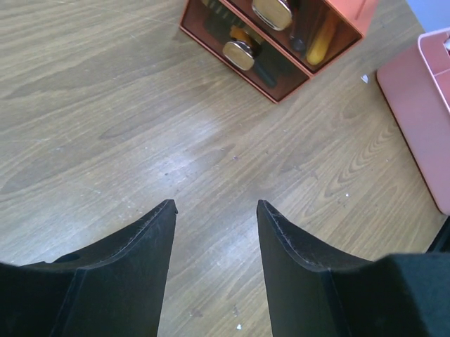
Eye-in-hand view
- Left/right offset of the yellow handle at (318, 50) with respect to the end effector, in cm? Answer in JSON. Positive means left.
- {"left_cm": -10.2}
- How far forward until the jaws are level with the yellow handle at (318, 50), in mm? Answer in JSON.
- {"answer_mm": 199}
